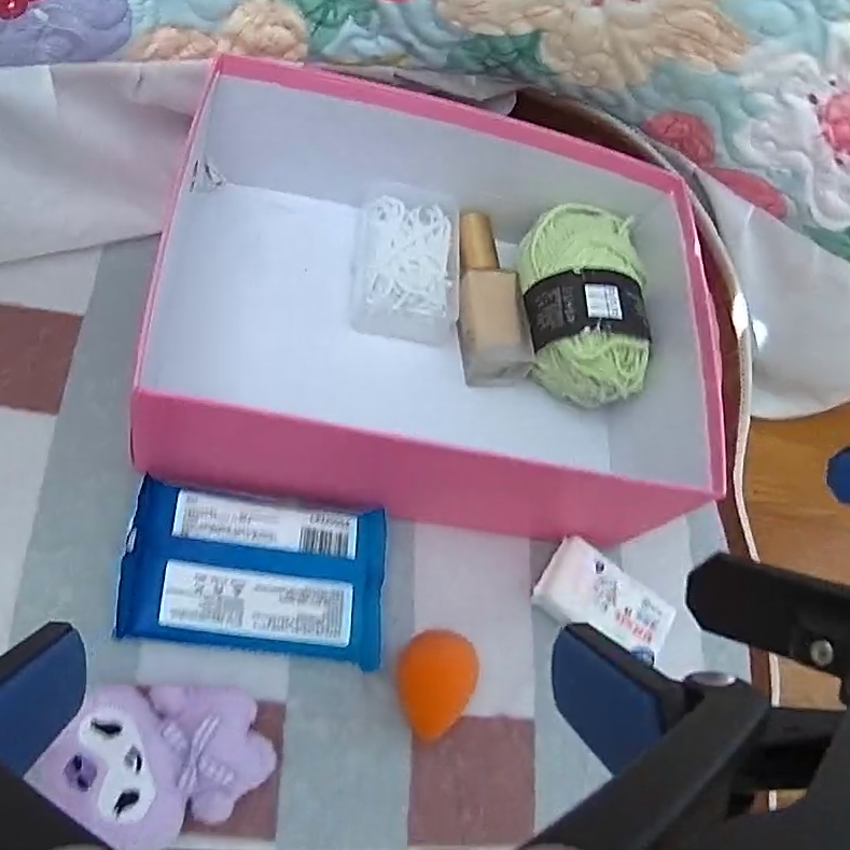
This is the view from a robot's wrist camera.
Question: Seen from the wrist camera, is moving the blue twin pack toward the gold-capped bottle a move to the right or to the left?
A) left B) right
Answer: B

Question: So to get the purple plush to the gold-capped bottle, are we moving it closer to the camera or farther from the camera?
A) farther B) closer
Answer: A

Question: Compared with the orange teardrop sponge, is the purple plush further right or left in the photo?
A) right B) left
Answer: B

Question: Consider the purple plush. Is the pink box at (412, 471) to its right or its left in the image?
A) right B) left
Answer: A

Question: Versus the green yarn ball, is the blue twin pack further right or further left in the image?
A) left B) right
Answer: A

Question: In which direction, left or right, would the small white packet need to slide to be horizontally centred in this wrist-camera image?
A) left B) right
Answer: A

